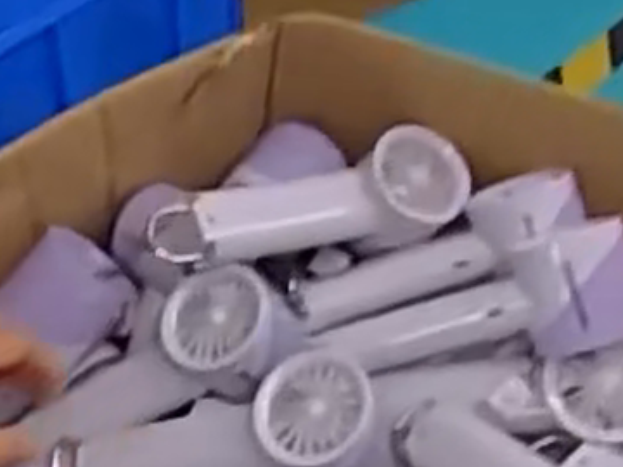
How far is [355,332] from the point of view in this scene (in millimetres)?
748

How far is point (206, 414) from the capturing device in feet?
2.460

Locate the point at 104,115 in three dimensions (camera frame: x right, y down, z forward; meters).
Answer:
(-0.113, -0.065, 0.742)

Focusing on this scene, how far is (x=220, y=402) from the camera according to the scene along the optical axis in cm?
75.6

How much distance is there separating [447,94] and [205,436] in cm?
23.3

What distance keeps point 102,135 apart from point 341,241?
0.150 m

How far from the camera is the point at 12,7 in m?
0.996

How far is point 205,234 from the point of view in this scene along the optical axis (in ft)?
2.380

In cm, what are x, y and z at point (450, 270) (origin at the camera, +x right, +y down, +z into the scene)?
(7.8, 2.1, 76.6)

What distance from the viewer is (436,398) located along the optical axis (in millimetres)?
729

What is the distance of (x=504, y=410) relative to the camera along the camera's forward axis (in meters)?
0.713

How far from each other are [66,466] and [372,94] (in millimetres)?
270

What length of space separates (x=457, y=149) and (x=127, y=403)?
0.238 metres

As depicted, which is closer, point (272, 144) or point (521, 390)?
point (521, 390)

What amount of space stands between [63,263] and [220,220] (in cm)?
10.6

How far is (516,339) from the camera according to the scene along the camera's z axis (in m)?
0.747

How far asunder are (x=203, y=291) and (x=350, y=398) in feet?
0.368

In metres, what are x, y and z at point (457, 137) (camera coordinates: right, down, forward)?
(0.084, -0.055, 0.785)

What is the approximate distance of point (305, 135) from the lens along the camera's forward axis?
822 millimetres
